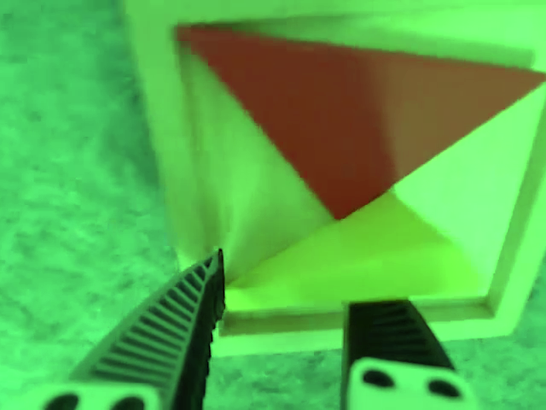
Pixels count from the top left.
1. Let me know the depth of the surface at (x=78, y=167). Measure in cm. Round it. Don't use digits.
Twelve centimetres.
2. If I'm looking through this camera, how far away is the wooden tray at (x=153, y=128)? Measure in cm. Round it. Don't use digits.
Eleven centimetres.
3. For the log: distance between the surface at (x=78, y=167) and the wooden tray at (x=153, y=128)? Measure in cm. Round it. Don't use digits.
Three centimetres.
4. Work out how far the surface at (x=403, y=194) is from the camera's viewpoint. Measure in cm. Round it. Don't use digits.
Twelve centimetres.
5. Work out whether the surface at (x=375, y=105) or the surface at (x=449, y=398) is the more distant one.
The surface at (x=375, y=105).
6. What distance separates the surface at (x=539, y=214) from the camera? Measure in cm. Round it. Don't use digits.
Twelve centimetres.
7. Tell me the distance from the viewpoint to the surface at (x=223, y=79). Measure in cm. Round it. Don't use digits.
Ten centimetres.
